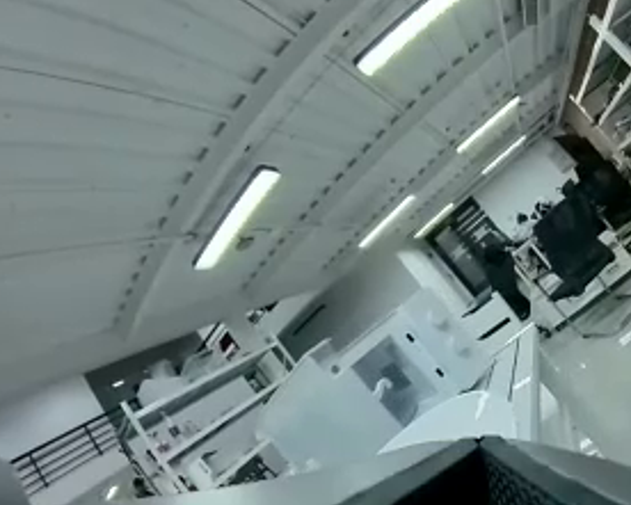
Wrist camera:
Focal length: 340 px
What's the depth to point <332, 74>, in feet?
8.7
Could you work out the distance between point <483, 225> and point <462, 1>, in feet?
7.9
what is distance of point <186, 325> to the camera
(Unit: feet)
13.6
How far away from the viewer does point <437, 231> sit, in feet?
13.2
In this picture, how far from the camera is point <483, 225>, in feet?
12.2
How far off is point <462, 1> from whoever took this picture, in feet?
8.1
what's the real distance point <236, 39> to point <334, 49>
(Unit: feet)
2.4
